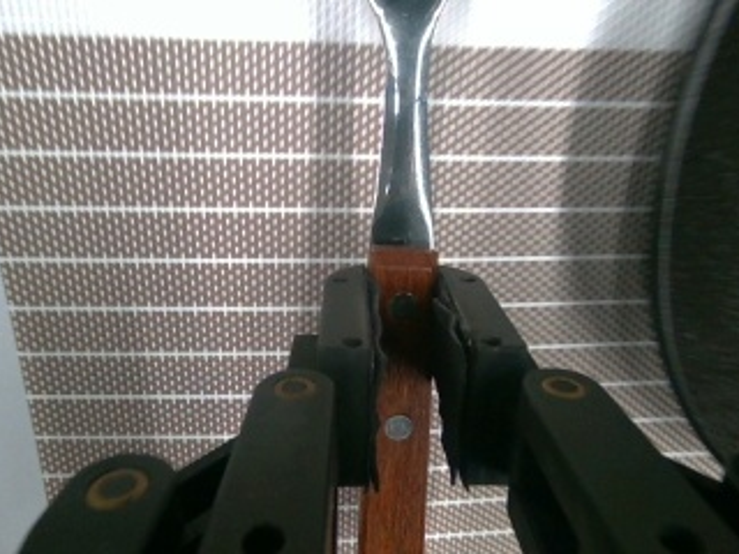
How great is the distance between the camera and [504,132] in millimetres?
122

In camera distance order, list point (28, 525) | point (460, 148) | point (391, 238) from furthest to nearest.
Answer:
point (28, 525)
point (460, 148)
point (391, 238)

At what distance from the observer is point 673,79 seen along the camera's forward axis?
0.396ft

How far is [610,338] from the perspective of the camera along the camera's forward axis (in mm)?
143

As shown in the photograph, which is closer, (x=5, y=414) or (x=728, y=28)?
(x=728, y=28)

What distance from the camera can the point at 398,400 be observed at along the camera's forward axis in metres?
0.097

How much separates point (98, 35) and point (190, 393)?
9.0 cm

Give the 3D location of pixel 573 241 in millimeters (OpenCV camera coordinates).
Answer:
(53, -9, 132)

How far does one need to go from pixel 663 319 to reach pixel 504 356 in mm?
63

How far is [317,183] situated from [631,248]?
8.4 centimetres

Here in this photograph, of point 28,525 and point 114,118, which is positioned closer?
point 114,118

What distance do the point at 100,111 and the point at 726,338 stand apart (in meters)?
0.159

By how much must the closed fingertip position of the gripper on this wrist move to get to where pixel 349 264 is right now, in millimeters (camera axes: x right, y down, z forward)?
(-11, -10, 16)

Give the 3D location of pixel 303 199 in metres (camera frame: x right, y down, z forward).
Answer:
(-0.016, -0.019, 0.122)

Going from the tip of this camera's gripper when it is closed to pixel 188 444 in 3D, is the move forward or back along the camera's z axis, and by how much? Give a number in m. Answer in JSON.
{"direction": "forward", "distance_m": 0.028}

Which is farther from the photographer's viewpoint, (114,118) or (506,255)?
(506,255)

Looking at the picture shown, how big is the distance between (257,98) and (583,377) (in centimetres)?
8.9

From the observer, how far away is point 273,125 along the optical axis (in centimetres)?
11.6

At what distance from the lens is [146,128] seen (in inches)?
4.45

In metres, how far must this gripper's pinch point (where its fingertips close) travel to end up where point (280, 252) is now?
0.034

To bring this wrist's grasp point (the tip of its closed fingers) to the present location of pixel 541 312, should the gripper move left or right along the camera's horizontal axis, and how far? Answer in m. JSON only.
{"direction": "right", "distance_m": 0.041}

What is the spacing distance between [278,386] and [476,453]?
0.109 feet

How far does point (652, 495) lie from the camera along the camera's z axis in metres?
0.052

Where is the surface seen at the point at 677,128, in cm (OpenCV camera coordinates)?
(6.3, -3.0, 10.3)

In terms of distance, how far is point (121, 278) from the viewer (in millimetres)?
124

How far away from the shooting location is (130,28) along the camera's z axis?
10.6cm

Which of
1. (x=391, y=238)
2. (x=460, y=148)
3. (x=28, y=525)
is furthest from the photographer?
(x=28, y=525)
